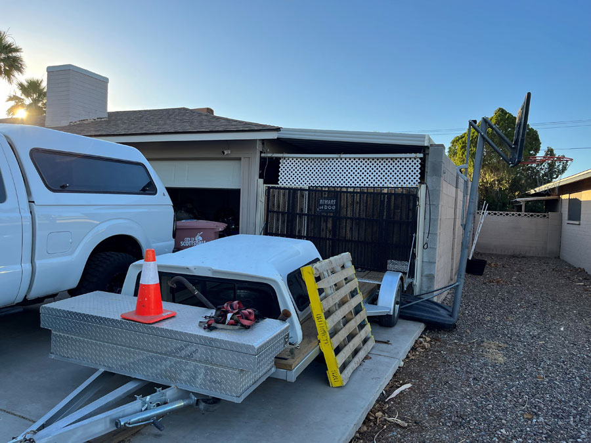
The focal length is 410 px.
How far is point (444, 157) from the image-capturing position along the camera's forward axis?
721 cm

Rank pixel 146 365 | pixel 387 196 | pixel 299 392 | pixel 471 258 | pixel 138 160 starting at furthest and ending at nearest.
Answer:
pixel 471 258 > pixel 387 196 > pixel 138 160 > pixel 299 392 > pixel 146 365

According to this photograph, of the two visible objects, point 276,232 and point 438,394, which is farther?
point 276,232

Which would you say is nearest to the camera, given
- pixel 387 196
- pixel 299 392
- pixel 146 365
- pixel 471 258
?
pixel 146 365

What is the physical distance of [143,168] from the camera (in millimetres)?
5602

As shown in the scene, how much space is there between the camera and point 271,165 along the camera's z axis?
859cm

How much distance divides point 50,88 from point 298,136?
31.2 ft

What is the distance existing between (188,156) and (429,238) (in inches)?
205

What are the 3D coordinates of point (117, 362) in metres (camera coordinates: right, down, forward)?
(-1.29, 1.03, 2.97)

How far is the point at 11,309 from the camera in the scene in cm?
527

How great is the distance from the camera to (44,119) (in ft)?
47.3

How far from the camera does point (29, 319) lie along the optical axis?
538cm

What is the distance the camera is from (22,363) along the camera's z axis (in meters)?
4.04

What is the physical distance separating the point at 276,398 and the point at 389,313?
2290 millimetres

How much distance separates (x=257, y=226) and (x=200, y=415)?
5053 millimetres

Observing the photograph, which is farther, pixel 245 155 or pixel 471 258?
pixel 471 258

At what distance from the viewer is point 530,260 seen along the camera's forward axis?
1576 centimetres

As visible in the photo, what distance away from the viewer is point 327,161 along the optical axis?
7918mm

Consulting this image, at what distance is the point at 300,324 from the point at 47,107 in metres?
12.6

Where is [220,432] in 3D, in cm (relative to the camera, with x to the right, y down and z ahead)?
(-56, 158, 306)

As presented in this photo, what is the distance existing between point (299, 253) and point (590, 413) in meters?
3.13

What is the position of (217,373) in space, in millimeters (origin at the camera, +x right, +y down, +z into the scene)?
(-507, 993, 2656)

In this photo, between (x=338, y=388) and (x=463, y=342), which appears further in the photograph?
(x=463, y=342)
